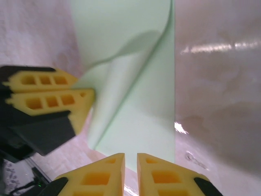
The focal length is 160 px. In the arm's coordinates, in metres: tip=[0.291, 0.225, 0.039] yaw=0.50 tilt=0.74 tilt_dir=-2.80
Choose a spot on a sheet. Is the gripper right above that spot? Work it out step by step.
Sheet: at (142, 118)
Spot straight below the gripper: (159, 138)
Gap right in the picture ≈ -0.015 m
Gap up in the picture ≈ 0.012 m
Picture right, in the arm's axes = (cos(yaw), sin(yaw)) = (cos(0.50), sin(0.50)) = (0.878, 0.479)
Picture up, in the arm's axes = (-sin(yaw), cos(yaw)) = (-0.479, 0.878)
Move = gap right × picture right + gap up × picture up = -0.015 × (0.878, 0.479) + 0.012 × (-0.479, 0.878) = (-0.019, 0.003) m
Target = tip + move = (0.291, 0.225) + (-0.019, 0.003) = (0.272, 0.228) m
Length of the move = √((-0.019)² + 0.003²) = 0.019 m
Lined up (within 0.02 m)? 0.019 < 0.02, so yes
